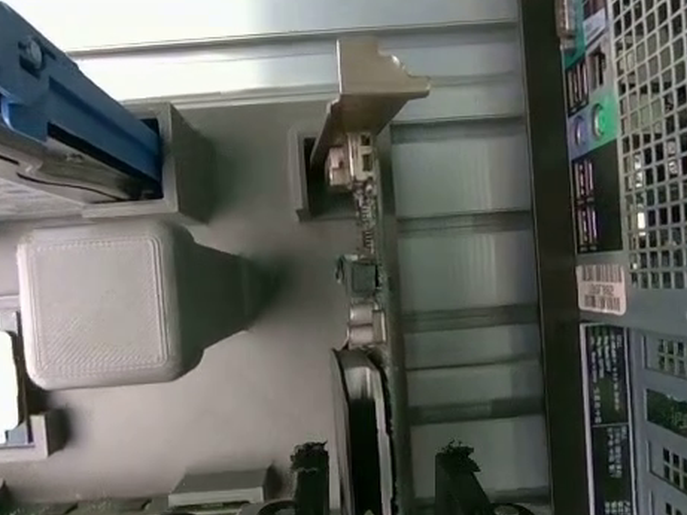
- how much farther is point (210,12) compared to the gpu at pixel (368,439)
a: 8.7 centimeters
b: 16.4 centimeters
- a
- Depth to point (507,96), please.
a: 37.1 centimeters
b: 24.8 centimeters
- b
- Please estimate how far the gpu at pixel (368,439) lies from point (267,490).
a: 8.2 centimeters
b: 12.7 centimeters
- a
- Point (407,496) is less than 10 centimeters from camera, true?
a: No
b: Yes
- a
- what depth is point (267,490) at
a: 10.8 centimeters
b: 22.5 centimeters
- b
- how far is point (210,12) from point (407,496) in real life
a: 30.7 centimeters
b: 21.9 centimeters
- b
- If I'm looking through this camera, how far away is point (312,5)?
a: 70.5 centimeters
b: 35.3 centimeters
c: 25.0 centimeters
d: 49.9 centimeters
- c
